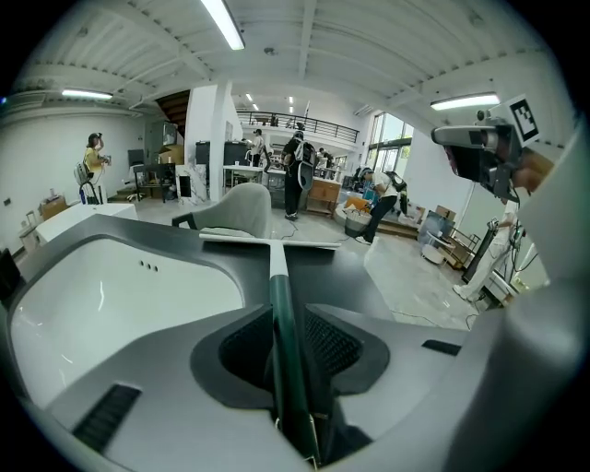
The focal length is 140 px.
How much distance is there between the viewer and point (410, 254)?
2220 mm

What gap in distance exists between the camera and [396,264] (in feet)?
6.104

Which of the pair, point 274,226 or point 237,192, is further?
point 274,226

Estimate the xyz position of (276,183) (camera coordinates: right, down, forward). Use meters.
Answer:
(-0.406, -1.173, 3.012)

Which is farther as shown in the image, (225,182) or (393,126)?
(393,126)

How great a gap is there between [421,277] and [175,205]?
478.4 cm

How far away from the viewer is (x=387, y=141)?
492.8cm

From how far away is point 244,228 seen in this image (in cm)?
80.1

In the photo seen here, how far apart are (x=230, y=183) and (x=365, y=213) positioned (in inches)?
119.06

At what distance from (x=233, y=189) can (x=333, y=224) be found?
91.20 inches

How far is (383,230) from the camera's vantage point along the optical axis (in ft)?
9.580

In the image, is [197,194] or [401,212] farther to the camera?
[401,212]

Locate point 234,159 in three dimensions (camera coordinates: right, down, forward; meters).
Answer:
(-1.365, -1.748, 2.827)

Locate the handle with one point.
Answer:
(281,322)

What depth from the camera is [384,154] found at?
526.7cm

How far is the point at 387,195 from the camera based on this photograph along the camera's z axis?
2023mm

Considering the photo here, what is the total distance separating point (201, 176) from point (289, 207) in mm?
2039

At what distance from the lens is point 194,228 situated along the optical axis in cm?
69.0

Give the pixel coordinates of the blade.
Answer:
(269, 241)
